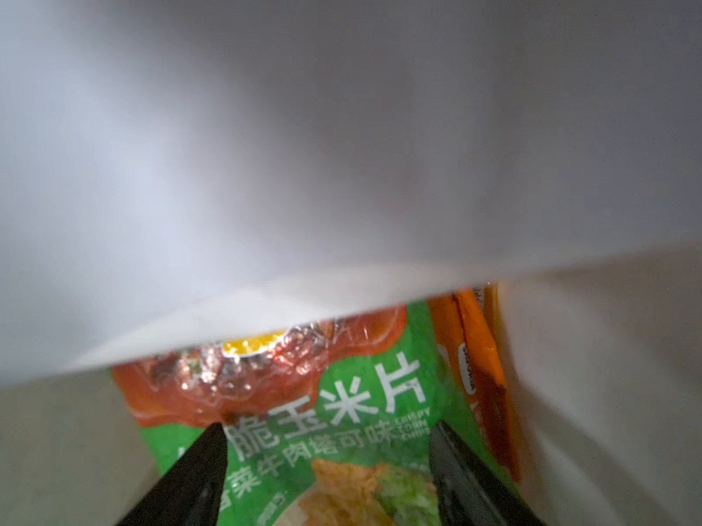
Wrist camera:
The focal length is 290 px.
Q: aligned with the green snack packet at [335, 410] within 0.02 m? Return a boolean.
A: True
